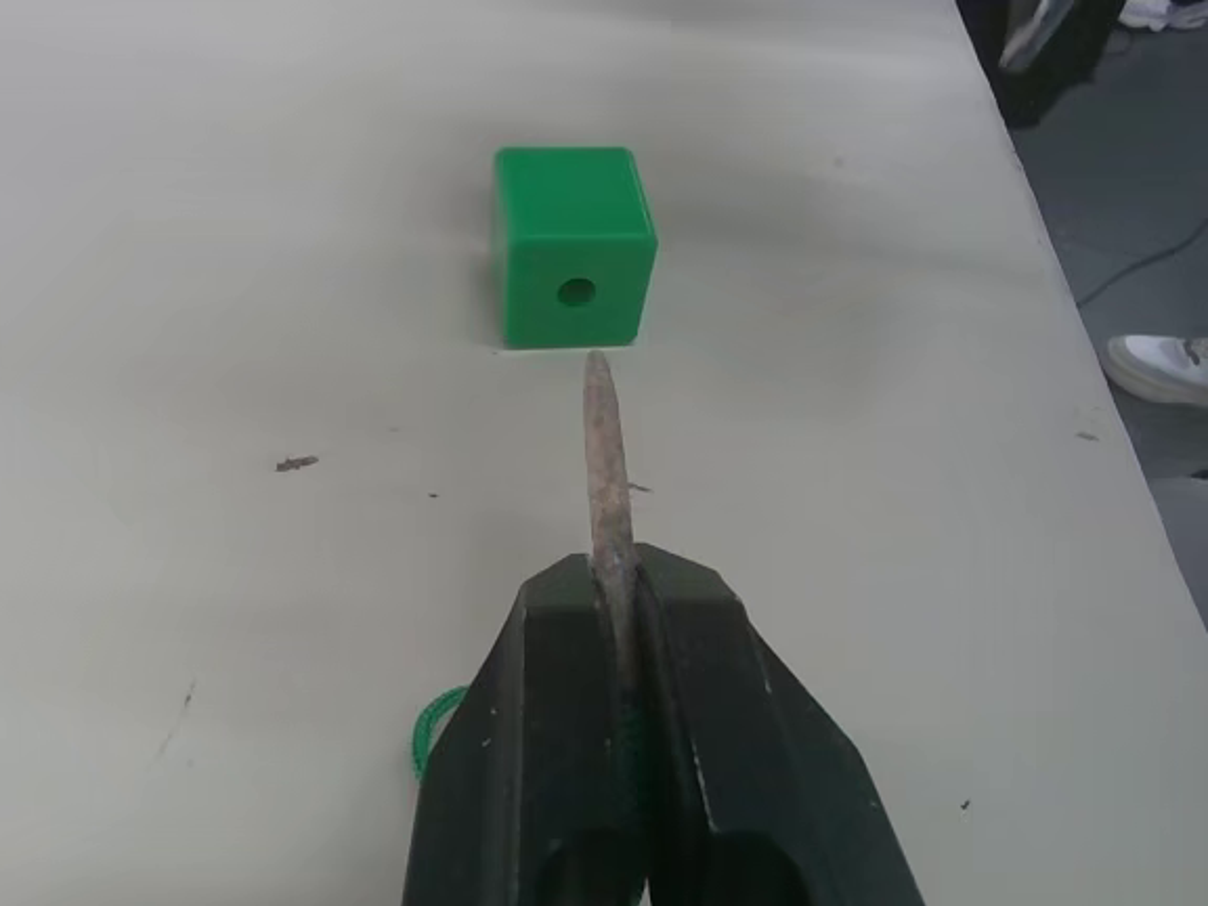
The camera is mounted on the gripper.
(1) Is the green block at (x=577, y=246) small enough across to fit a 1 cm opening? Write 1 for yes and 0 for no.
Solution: 0
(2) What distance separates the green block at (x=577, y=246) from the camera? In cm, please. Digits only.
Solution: 15.1
